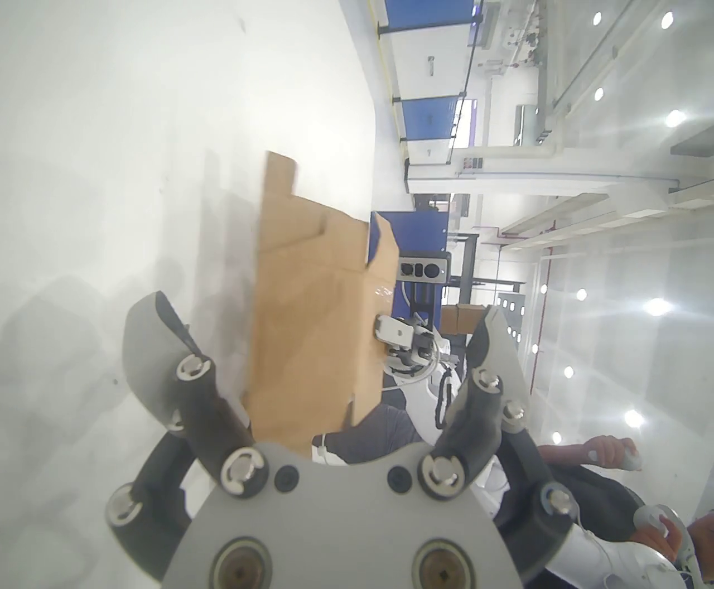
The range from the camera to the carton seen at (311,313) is 6.4 inches.
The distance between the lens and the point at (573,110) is 177.8 inches.
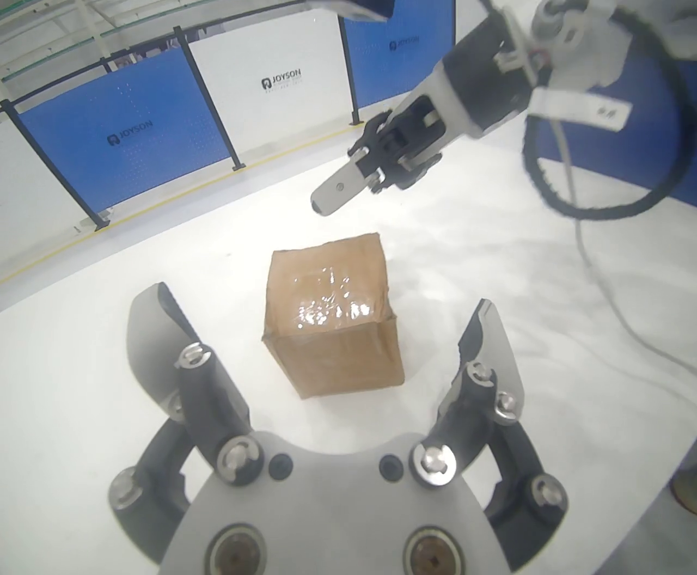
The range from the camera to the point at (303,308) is 6.1 inches.
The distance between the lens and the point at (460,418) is 2.9 inches.
